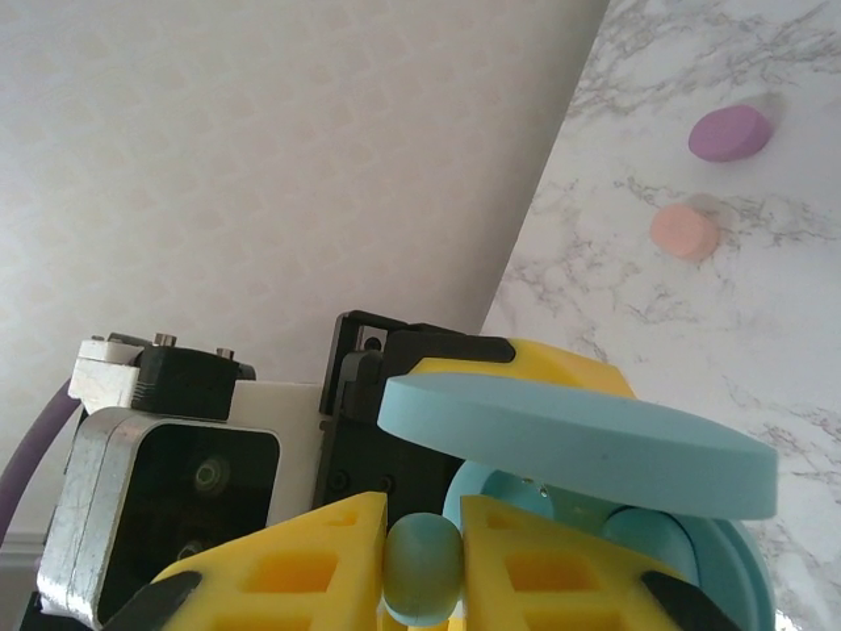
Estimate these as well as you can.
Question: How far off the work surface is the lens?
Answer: 0.390 meters.

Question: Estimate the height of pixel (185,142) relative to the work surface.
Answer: 0.420 meters.

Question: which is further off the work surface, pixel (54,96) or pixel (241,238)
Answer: Pixel (54,96).

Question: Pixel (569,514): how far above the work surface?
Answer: 0.319 meters.

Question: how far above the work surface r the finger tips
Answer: 0.342 meters.

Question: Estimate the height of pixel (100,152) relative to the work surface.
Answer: 0.497 meters.

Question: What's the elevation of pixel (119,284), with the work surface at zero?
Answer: 0.450 meters.

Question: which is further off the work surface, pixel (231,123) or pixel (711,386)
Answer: Pixel (231,123).

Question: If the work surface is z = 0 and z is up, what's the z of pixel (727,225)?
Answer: 0.000 meters.

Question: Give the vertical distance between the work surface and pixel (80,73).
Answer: 0.528 meters.

